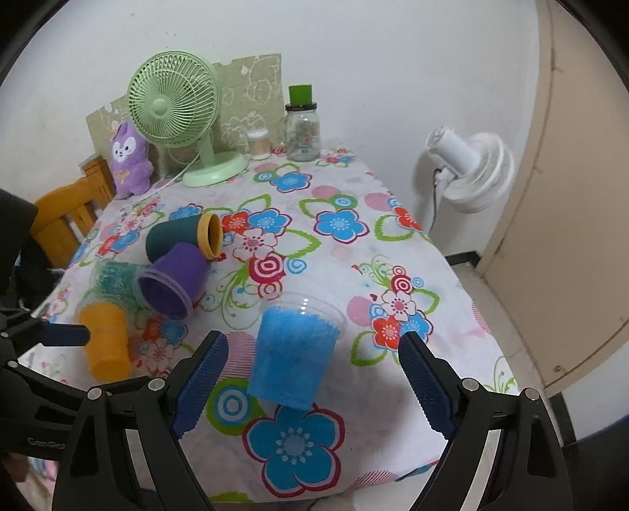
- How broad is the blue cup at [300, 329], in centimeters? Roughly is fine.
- 6 cm
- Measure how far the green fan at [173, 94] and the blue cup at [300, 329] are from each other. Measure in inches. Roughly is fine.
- 18 in
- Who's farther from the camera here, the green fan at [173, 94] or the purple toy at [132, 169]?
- the purple toy
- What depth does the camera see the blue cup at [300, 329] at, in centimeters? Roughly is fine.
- 17 cm
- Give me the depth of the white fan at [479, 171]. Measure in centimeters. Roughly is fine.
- 53 cm
